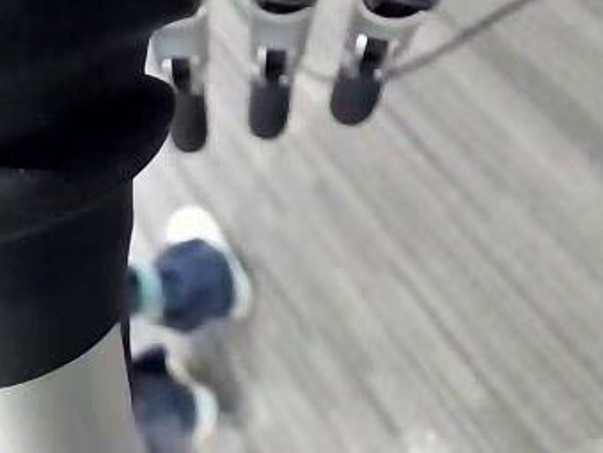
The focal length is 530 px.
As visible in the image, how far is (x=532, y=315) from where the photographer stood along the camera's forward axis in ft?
2.05

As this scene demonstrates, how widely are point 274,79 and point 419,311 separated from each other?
0.58m

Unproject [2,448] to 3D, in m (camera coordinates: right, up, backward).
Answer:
(-0.039, -0.029, -0.067)

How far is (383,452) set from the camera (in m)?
0.77

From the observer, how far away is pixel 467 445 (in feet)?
2.27

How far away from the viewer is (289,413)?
88.1 cm

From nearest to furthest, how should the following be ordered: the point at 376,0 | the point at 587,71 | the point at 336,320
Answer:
the point at 376,0 → the point at 587,71 → the point at 336,320

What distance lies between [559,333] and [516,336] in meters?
0.04

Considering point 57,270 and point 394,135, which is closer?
point 57,270

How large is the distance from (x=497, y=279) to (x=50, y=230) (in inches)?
25.12

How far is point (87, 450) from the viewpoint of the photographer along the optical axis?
7.4cm

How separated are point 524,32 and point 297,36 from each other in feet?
1.69

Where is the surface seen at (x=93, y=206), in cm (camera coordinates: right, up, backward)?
(-2.4, 0.2, -5.9)

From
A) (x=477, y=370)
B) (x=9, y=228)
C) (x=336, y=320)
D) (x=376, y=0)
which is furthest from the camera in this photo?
(x=336, y=320)

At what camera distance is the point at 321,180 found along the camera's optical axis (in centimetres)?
78.1

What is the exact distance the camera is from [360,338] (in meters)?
0.77

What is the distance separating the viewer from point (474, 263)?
656mm

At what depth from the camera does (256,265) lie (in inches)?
35.08

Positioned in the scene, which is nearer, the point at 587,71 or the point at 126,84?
the point at 126,84

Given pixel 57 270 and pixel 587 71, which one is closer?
pixel 57 270

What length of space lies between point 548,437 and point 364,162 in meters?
0.38

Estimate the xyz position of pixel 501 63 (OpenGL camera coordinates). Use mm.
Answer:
(214, 180, -609)

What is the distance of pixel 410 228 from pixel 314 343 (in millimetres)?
247
